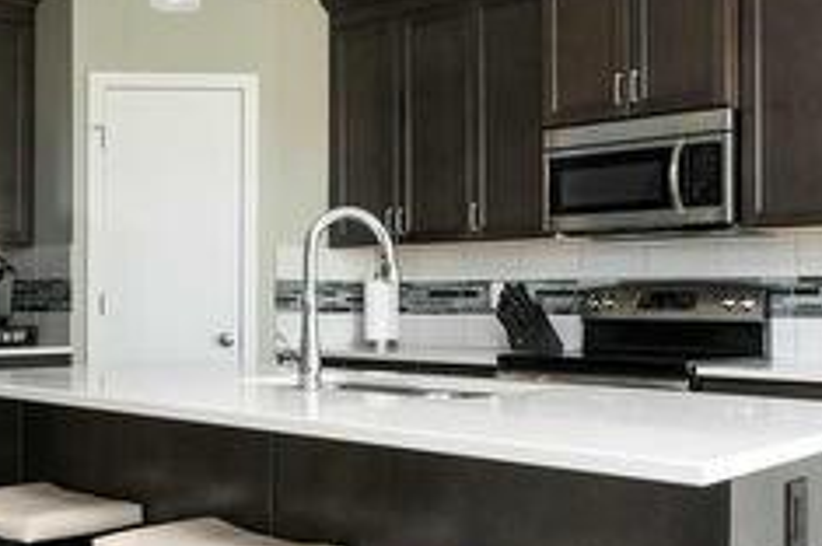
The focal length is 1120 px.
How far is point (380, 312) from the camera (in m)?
2.807
